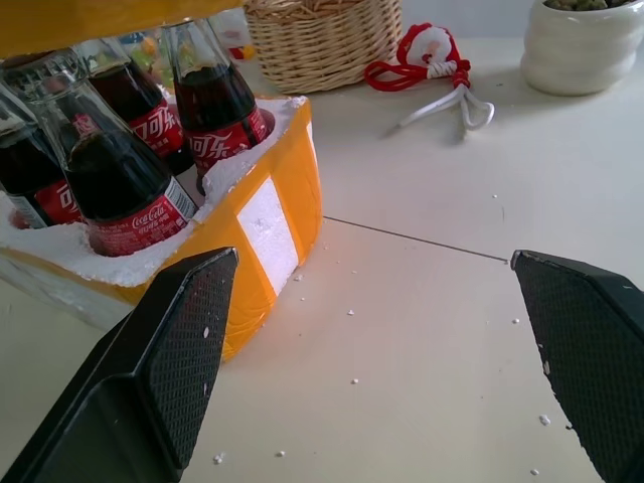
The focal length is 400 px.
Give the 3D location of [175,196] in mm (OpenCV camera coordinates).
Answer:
(-72, -23, 197)

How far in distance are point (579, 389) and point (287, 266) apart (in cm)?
20.8

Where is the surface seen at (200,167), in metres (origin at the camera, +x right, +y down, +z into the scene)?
(-0.074, -0.046, 0.247)

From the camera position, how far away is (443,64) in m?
0.440

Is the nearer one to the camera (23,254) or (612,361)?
(612,361)

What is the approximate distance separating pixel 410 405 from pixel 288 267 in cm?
11.6

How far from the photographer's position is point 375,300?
263 millimetres

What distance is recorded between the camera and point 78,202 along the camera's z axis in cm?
18.6

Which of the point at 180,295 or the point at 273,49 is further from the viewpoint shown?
the point at 273,49

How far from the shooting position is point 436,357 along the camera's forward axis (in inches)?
8.95

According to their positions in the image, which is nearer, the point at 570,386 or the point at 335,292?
the point at 570,386

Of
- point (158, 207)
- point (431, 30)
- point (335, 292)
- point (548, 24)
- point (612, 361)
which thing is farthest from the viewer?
point (431, 30)

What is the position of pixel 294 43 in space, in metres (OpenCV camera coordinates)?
(-0.029, -0.228, 0.455)

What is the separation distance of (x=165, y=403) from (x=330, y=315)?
0.665ft

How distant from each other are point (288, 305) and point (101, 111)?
16.1cm

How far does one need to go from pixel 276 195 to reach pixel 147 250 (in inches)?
3.24

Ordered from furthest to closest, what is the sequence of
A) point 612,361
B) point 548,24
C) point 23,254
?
1. point 548,24
2. point 23,254
3. point 612,361

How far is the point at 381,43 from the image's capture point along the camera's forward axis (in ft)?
1.566

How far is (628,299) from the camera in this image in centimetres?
6.8

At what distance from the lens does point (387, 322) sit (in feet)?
0.820

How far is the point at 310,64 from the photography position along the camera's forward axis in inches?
18.43

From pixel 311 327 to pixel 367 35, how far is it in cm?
36.4

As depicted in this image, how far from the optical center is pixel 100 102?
6.70 inches
